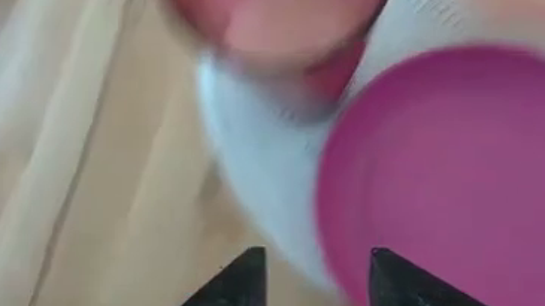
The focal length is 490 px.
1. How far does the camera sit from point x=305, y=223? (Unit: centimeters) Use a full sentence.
The distance between the lens and point x=305, y=223 is 32.0 centimeters.
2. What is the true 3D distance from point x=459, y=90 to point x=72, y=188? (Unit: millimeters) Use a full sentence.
In the real scene, point x=459, y=90 and point x=72, y=188 are separated by 274 millimeters, point to point.
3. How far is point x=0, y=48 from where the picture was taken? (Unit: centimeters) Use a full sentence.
Point x=0, y=48 sits 37.3 centimeters from the camera.
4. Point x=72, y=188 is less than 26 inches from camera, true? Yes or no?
yes
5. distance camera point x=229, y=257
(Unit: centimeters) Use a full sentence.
From the viewpoint of this photo, point x=229, y=257 is 32.6 centimeters away.
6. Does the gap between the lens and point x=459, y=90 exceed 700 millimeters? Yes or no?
no
